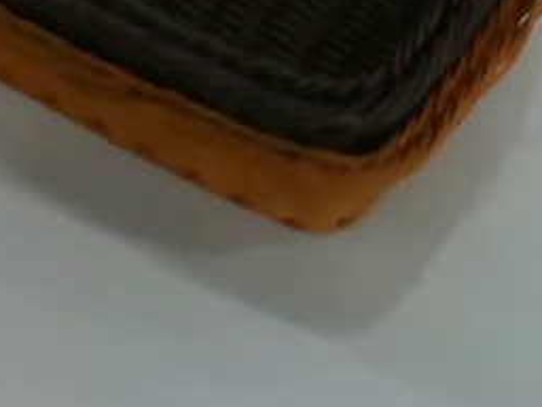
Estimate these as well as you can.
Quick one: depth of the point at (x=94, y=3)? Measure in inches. 17.4 inches
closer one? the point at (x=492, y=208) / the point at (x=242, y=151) the point at (x=242, y=151)
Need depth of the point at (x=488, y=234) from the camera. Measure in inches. 21.6 inches
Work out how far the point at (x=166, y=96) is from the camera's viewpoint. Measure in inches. 18.3 inches
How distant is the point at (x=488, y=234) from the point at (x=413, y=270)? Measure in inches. 1.5 inches
